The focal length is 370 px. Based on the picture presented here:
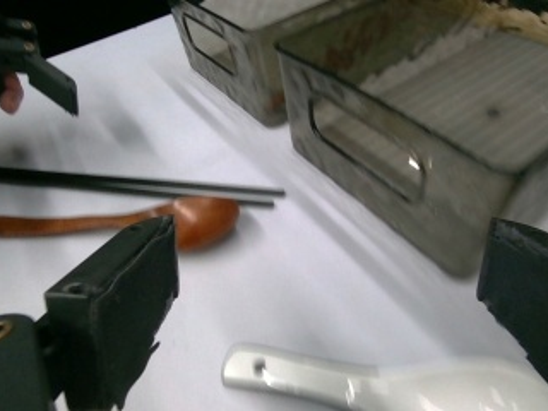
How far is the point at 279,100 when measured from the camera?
0.903ft

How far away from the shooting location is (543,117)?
9.81 inches

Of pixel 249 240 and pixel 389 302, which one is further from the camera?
pixel 249 240

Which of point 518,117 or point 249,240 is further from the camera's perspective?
point 518,117

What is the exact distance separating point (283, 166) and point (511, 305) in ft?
0.63

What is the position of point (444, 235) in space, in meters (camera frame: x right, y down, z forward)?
(0.079, 0.014, 0.170)

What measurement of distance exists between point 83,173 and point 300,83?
0.18m

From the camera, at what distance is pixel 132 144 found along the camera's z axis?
0.31 m

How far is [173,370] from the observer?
6.99 inches

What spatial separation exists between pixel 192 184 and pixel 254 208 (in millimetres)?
52

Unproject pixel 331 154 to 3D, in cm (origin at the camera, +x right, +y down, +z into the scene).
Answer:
(3.5, -3.0, 22.4)

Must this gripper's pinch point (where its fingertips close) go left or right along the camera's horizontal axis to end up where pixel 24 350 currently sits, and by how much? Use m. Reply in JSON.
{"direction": "left", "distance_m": 0.050}

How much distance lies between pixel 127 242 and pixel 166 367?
125 millimetres

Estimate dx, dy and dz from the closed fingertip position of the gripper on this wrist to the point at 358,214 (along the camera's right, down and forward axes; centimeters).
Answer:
(3.7, -0.3, 10.8)

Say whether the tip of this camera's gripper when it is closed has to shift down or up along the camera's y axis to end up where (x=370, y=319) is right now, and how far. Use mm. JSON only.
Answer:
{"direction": "down", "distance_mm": 46}

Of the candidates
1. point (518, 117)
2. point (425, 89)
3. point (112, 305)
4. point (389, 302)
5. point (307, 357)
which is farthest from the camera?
point (425, 89)

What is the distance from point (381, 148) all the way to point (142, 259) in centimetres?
21.1

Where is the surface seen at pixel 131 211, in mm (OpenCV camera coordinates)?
(-96, 4, 254)

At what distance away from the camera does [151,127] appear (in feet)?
1.05

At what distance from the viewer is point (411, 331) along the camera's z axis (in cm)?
17.0

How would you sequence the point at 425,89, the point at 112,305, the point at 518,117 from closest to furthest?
the point at 112,305, the point at 518,117, the point at 425,89

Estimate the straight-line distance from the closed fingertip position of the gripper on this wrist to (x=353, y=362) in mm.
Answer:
85

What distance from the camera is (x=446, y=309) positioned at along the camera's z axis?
0.17 meters

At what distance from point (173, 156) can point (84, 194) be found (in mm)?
68

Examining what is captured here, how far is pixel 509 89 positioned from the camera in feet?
0.90

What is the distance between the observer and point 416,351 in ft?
0.54

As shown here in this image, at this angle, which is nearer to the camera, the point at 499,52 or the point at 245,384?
the point at 245,384
